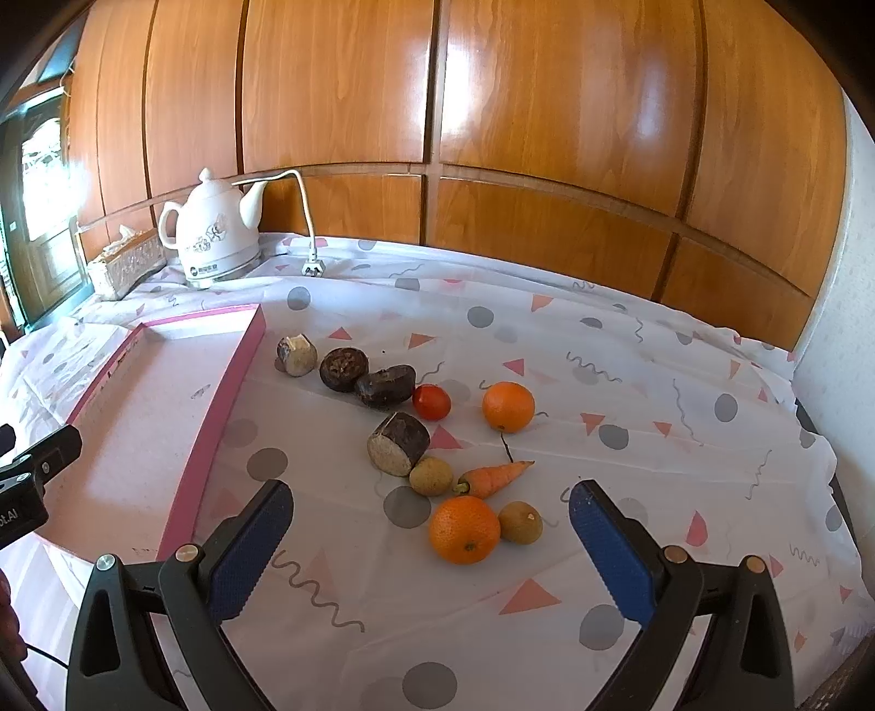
1. Ignore everything else; how wide is the red tomato?
A) 13.9 centimetres
B) 3.1 centimetres
C) 5.1 centimetres
D) 8.5 centimetres
B) 3.1 centimetres
2. Which sits further from the lens, the small carrot or the white floral kettle?
A) the white floral kettle
B) the small carrot
A) the white floral kettle
3. At what distance from the camera does the shallow pink-edged tray appear?
A) 24.5 centimetres
B) 8.0 centimetres
C) 42.8 centimetres
D) 14.0 centimetres
A) 24.5 centimetres
